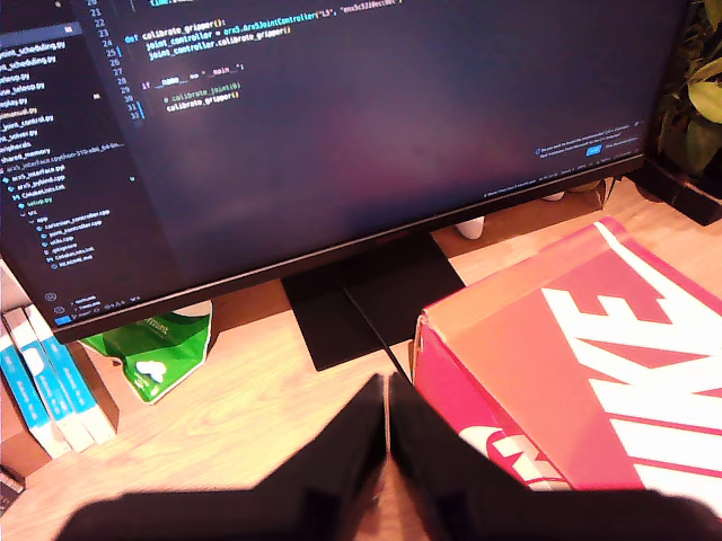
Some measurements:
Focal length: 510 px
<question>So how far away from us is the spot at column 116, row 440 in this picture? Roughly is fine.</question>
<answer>around 18 inches</answer>
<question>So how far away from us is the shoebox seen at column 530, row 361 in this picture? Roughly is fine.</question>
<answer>around 15 inches</answer>
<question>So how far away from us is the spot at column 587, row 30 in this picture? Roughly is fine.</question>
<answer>around 16 inches</answer>
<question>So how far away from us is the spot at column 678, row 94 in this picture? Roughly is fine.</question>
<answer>around 21 inches</answer>
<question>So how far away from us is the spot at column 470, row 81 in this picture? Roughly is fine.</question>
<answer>around 15 inches</answer>
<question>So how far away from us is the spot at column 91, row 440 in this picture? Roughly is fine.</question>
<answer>around 18 inches</answer>
